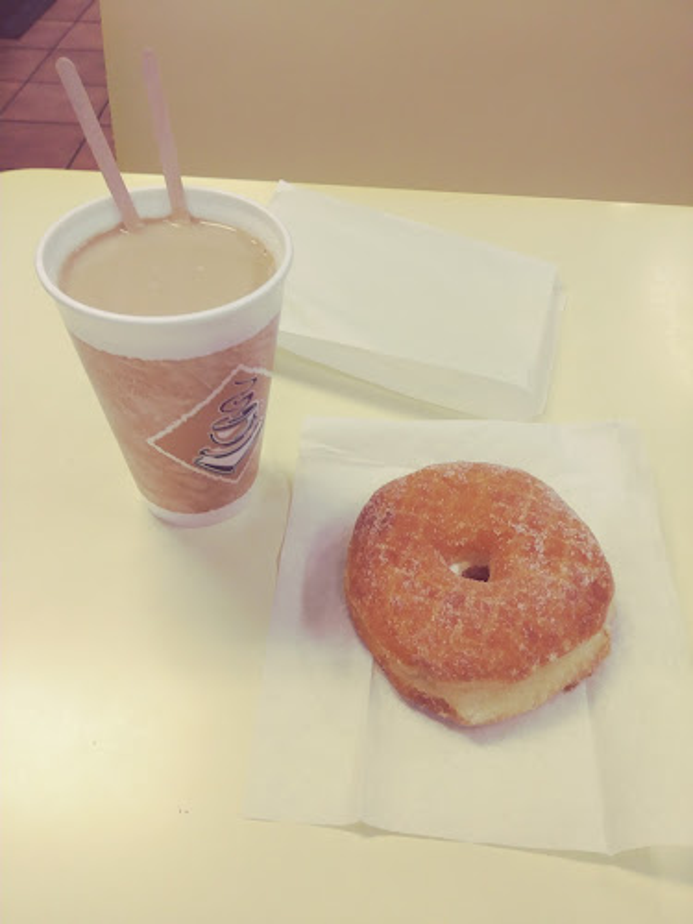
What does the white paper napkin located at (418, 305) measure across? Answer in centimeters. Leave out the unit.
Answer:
7.5
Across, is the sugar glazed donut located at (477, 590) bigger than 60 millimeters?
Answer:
yes
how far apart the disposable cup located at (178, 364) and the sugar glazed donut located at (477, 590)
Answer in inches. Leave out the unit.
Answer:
4.9
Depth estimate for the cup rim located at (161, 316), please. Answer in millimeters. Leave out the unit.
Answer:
408
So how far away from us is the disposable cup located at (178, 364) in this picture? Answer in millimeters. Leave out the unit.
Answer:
408
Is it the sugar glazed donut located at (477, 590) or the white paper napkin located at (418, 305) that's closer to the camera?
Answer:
sugar glazed donut
